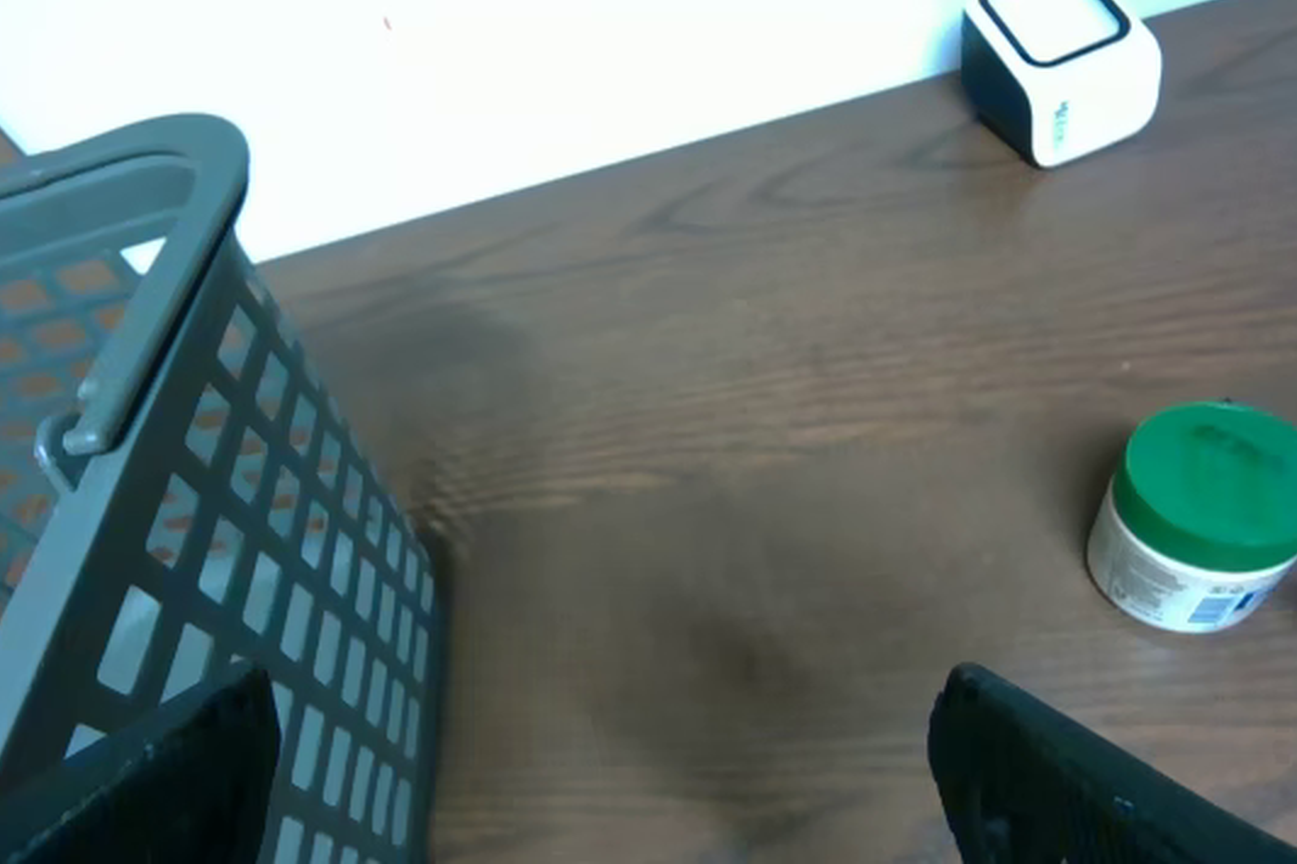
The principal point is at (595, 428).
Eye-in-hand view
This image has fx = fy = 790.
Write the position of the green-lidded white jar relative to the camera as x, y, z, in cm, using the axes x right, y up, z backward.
(23.2, -3.0, -29.4)
